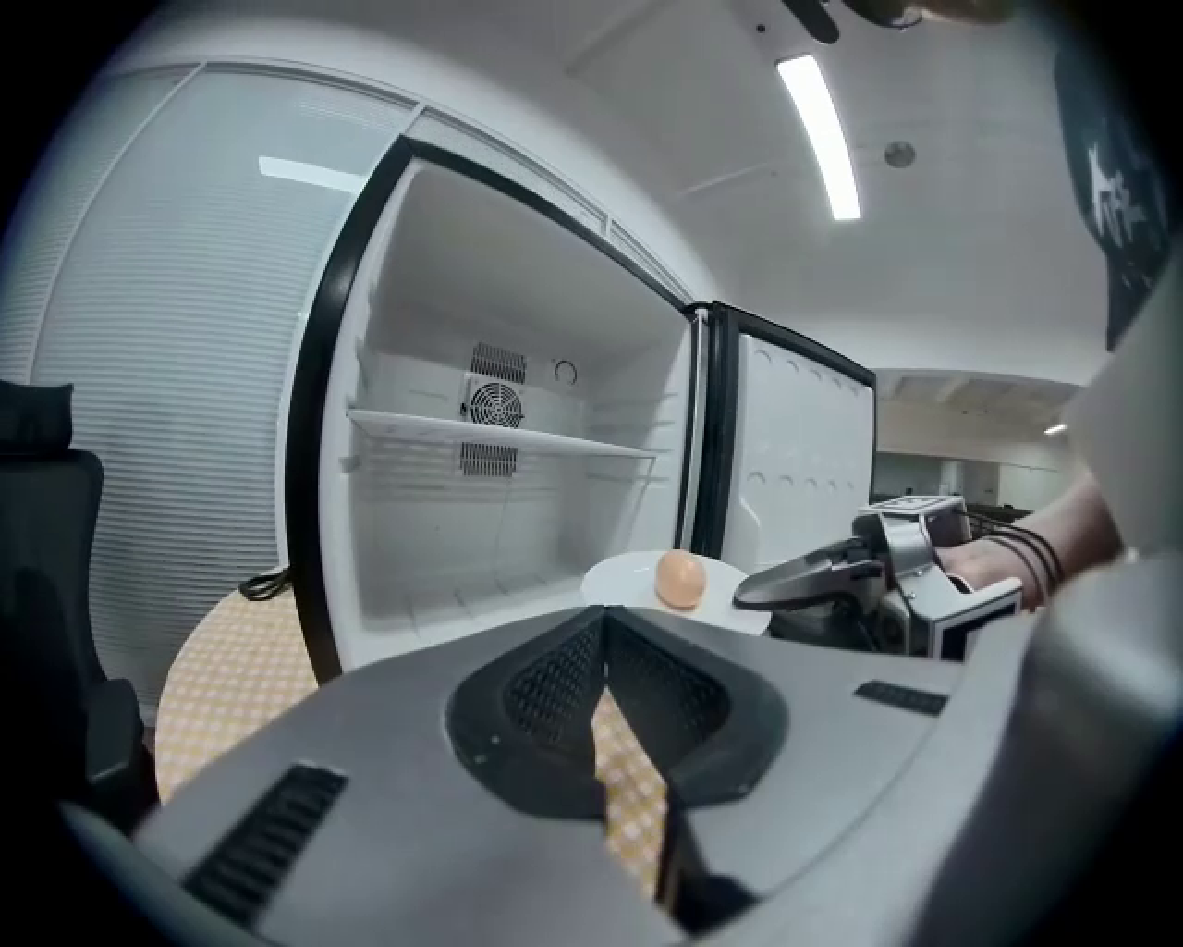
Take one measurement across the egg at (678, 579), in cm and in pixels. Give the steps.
True size ≈ 4.4 cm
Edges: (655, 579), (707, 579)
Apparent size = 707 − 655 = 52 px
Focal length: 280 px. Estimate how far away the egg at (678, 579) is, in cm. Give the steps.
Distance from the camera = focal length × true size ÷ apparent size = 280 × 4.4 ÷ 52 = 23.7 cm
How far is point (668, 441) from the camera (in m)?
0.384
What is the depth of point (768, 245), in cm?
226.5
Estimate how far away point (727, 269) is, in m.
2.412
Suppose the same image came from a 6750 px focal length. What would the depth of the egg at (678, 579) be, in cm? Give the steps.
Distance from the camera = focal length × true size ÷ apparent size = 6750 × 4.4 ÷ 52 = 571.2 cm
